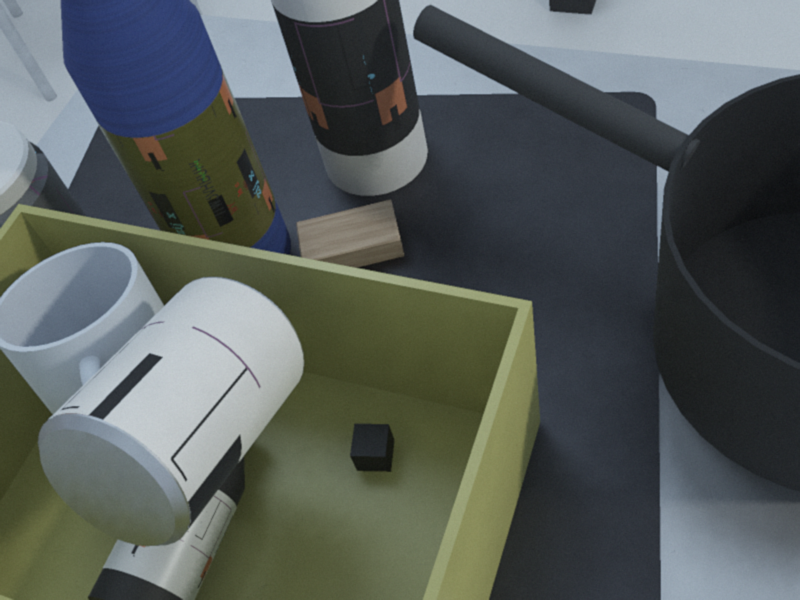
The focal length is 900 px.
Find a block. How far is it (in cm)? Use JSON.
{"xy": [352, 236], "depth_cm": 59.5}
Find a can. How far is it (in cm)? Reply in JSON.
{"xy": [172, 412], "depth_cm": 36.6}
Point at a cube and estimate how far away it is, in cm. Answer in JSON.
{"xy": [372, 447], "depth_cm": 49.8}
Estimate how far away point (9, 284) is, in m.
0.513
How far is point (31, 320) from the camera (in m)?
0.492
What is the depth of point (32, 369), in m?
0.446
